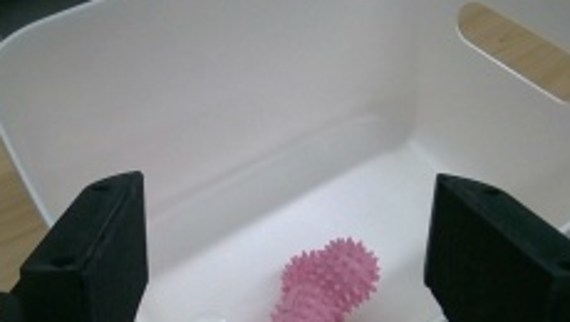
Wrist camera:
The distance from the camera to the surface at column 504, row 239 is 3 in.
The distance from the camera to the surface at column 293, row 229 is 13 in.
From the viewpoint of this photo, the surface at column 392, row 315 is 12 in away.
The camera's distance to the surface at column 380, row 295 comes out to 12 in.
